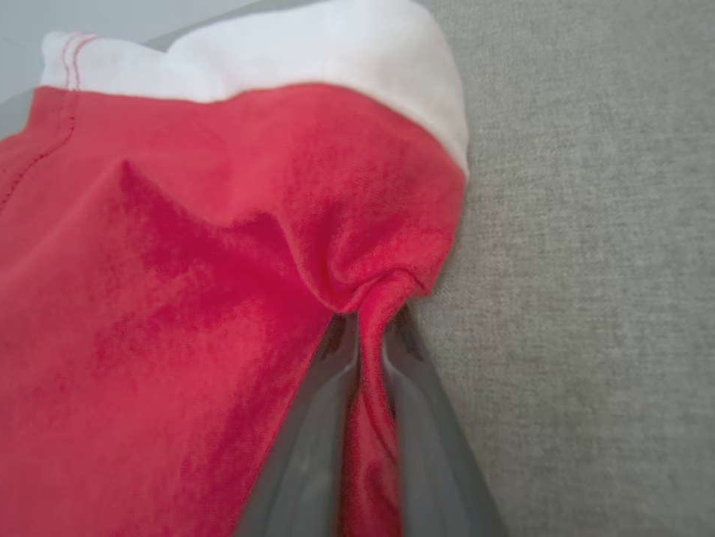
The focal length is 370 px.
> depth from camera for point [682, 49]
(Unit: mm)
108mm.
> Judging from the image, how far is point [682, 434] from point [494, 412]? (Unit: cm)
3.7cm.
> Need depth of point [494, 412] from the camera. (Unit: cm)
8.0cm.
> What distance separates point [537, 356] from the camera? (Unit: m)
0.082m.
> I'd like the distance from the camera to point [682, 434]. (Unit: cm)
6.4cm.
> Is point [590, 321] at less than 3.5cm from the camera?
No.
